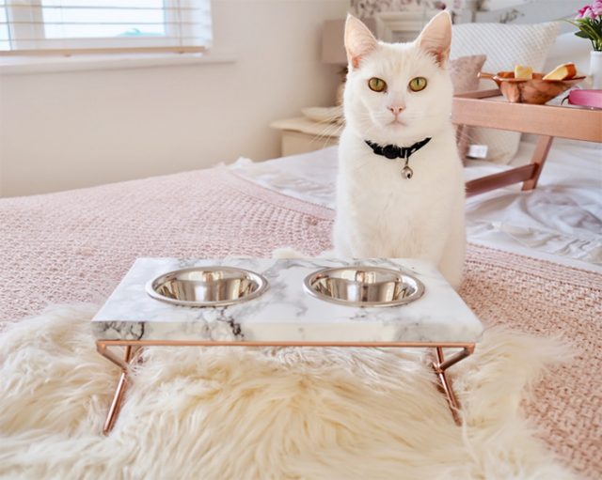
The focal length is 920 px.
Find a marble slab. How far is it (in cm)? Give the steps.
Pixel: (287, 309)
Opposite edges: (103, 306), (476, 317)
Size in pixels = sqrt((476 - 103)**2 + (317 - 306)**2) = 373 px
Physical size ~ 34.2 cm
Depth = focal length * physical size / size in pixels = 920 * 34.2 / 373 = 84.4 cm
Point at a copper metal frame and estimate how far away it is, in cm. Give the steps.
Pixel: (138, 346)
Opposite edges: (102, 354), (471, 351)
Size in pixels = sqrt((471 - 102)**2 + (354 - 351)**2) = 369 px
Physical size ~ 35.9 cm
Depth = focal length * physical size / size in pixels = 920 * 35.9 / 369 = 89.5 cm
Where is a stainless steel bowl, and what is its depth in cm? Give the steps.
Pixel: (364, 286)
Opposite edges: (304, 284), (423, 289)
Size in pixels = sqrt((423 - 304)**2 + (289 - 284)**2) = 119 px
Physical size ~ 12.3 cm
Depth = focal length * physical size / size in pixels = 920 * 12.3 / 119 = 95.1 cm
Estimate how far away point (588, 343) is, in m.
0.993
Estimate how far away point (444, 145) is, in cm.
105.4
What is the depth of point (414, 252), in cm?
106.9
